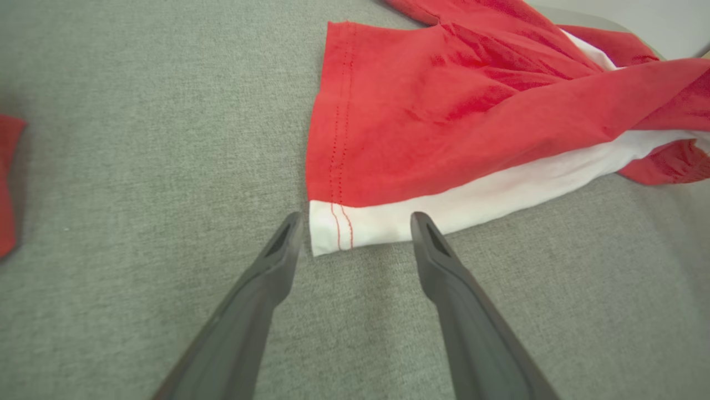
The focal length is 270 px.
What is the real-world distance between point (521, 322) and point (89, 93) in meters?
0.239

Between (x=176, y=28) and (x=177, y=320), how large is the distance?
0.575 feet

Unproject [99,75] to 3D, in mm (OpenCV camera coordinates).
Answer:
(-134, -63, 139)

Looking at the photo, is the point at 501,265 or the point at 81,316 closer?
the point at 81,316

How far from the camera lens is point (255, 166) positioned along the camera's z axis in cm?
12.8

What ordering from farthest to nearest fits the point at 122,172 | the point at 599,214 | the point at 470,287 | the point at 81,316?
the point at 599,214 > the point at 122,172 > the point at 81,316 > the point at 470,287

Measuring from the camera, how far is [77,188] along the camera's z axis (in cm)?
10.8

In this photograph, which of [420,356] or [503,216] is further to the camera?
[503,216]

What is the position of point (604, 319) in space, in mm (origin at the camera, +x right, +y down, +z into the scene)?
(135, 67, 137)

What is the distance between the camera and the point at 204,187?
0.119 m

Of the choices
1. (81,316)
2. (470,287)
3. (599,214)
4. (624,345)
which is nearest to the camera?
(470,287)

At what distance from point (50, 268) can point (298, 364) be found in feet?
0.321

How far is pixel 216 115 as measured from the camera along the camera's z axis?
0.138m

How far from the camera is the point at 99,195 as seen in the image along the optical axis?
0.109 meters

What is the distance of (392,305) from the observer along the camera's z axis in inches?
4.48

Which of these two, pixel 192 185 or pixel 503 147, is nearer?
pixel 192 185

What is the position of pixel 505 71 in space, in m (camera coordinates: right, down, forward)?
(0.112, -0.089, 0.194)

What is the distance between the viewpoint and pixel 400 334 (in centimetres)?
11.0

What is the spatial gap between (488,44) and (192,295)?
241mm

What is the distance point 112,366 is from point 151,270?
0.107ft

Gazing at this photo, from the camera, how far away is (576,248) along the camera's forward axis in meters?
0.149

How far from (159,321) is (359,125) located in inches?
4.57

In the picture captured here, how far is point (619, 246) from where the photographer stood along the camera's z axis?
158 mm
